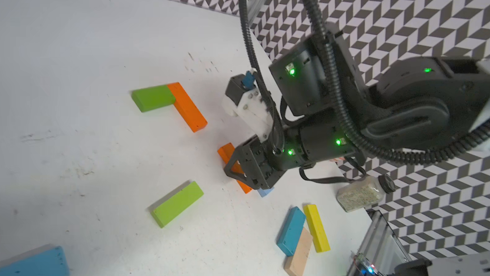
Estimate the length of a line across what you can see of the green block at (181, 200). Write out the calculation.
Real span ≈ 7.7 cm
Edges: (156, 220), (199, 187)
Span in the image = √((199 − 156)² + (220 − 187)²) = 54 px
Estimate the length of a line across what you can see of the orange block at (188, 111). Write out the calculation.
Real span ≈ 9.5 cm
Edges: (169, 84), (201, 128)
Span in the image = √((201 − 169)² + (128 − 84)²) = 54 px
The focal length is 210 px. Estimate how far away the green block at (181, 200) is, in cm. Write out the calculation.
Depth = focal length × real span ÷ span in the image = 210 × 7.7 ÷ 54 = 29.9 cm
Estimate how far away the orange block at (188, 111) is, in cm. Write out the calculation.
Depth = focal length × real span ÷ span in the image = 210 × 9.5 ÷ 54 = 36.9 cm
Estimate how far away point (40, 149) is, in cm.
23.5
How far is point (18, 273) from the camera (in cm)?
17.9
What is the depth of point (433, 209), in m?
0.52
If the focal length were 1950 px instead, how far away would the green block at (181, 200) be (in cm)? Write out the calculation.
Depth = focal length × real span ÷ span in the image = 1950 × 7.7 ÷ 54 = 278.1 cm
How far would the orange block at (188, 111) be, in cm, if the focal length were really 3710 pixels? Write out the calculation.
Depth = focal length × real span ÷ span in the image = 3710 × 9.5 ÷ 54 = 652.7 cm
